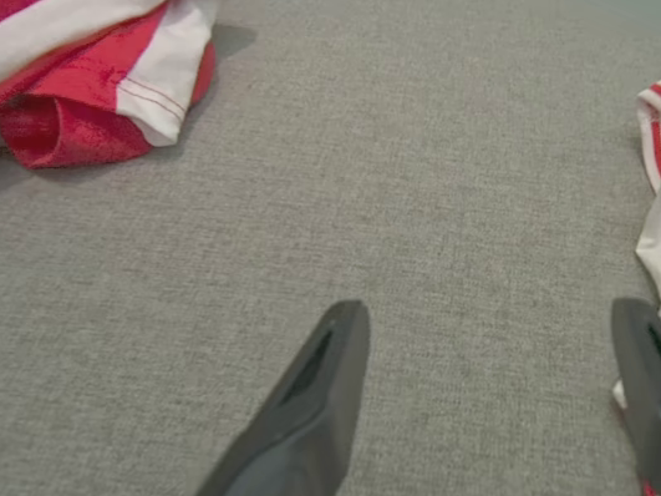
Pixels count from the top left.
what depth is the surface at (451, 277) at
19.0 cm.
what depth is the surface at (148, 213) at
22.4 cm.
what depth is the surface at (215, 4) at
29.4 cm.
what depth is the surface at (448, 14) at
34.4 cm.
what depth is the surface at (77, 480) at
16.2 cm.
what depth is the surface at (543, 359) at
16.5 cm.
